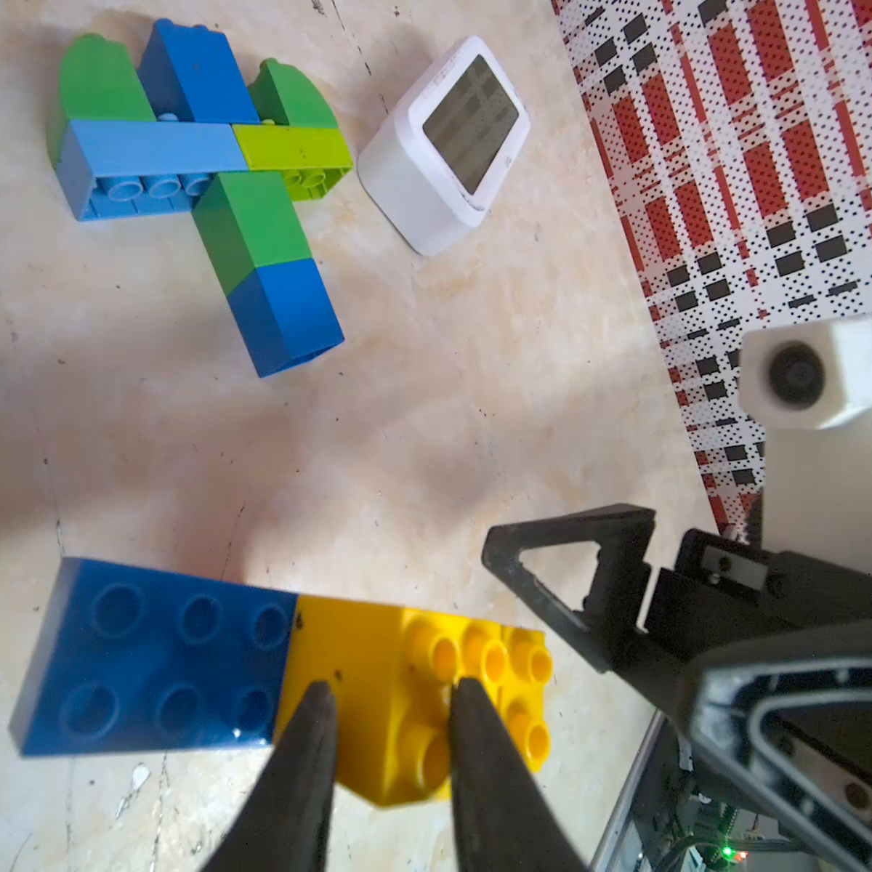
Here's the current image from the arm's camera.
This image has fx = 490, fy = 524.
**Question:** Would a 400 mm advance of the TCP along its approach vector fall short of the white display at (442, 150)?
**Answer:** No.

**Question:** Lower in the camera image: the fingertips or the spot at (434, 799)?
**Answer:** The spot at (434, 799).

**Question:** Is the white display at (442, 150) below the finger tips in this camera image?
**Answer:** No.

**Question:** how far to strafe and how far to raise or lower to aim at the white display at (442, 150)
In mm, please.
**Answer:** 31 to the right, 96 up

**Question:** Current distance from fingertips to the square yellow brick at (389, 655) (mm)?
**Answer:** 11

